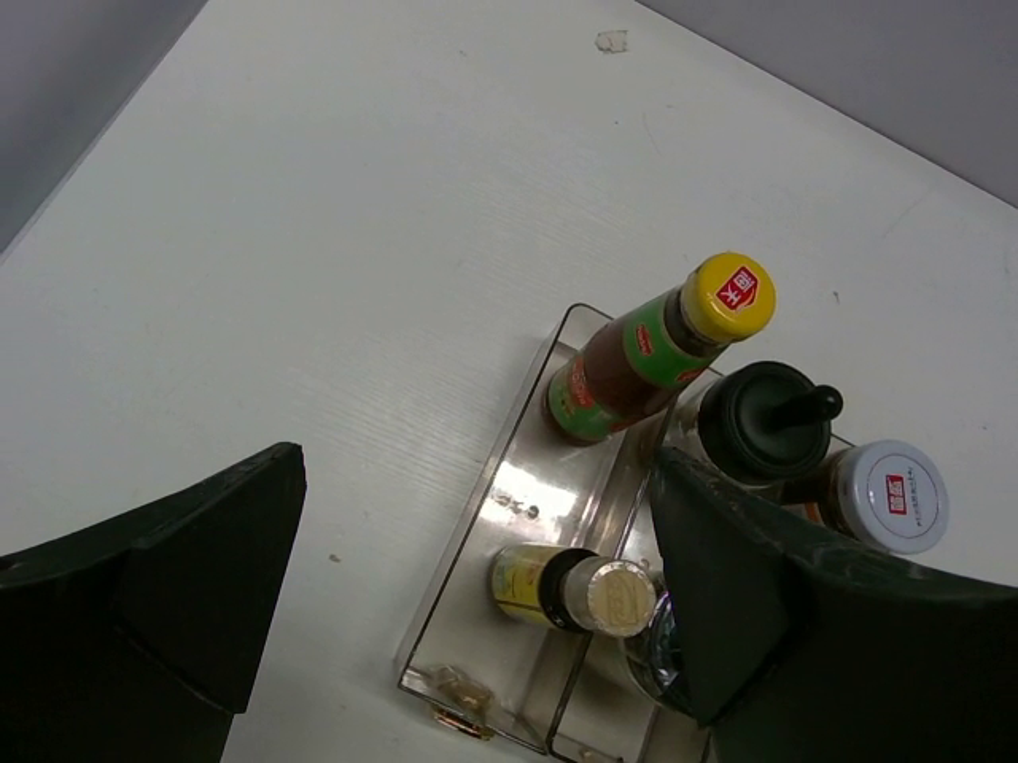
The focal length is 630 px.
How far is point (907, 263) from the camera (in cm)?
49.7
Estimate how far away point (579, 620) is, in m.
0.240
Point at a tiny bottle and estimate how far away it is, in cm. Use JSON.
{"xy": [552, 587], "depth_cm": 26.7}
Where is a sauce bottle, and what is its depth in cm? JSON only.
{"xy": [652, 350], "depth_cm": 26.8}
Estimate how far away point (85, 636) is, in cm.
7.2
